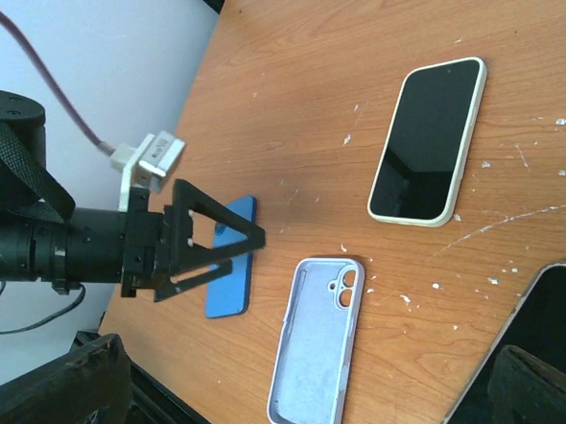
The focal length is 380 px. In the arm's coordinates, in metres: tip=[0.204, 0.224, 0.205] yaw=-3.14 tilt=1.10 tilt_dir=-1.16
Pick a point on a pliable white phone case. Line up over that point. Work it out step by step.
Pliable white phone case: pixel (463, 149)
Spot straight below the gripper: (512, 392)
Gap right in the image ≈ 0.009 m (as if seen from straight overhead; perspective puts the point's pixel left of the landing spot)
Gap up in the image ≈ 0.174 m
Image right, in the arm's axes = (cos(yaw), sin(yaw)) = (cos(-3.14), sin(-3.14)) = (-1.000, -0.002)
Image up, in the arm's axes = (-sin(yaw), cos(yaw)) = (0.002, -1.000)
Move = gap right × image right + gap up × image up = 0.009 × (-1.000, -0.002) + 0.174 × (0.002, -1.000) = (-0.009, -0.174) m
Target = tip + move = (0.204, 0.224) + (-0.009, -0.174) = (0.195, 0.050) m
Distance to move = √((-0.009)² + (-0.174)²) = 0.174 m
Already lined up (within 0.02 m)? 0.174 ≥ 0.02, so no
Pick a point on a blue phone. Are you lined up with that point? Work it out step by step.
Blue phone: pixel (226, 299)
Spot straight below the gripper: (512, 392)
Gap right in the image ≈ -0.273 m
Gap up in the image ≈ 0.107 m
Image right, in the arm's axes = (cos(yaw), sin(yaw)) = (cos(-3.14), sin(-3.14)) = (-1.000, -0.002)
Image up, in the arm's axes = (-sin(yaw), cos(yaw)) = (0.002, -1.000)
Move = gap right × image right + gap up × image up = -0.273 × (-1.000, -0.002) + 0.107 × (0.002, -1.000) = (0.273, -0.106) m
Target = tip + move = (0.204, 0.224) + (0.273, -0.106) = (0.477, 0.118) m
Distance to move = √(0.273² + (-0.106)²) = 0.293 m
Lined up (within 0.02 m)? 0.293 ≥ 0.02, so no
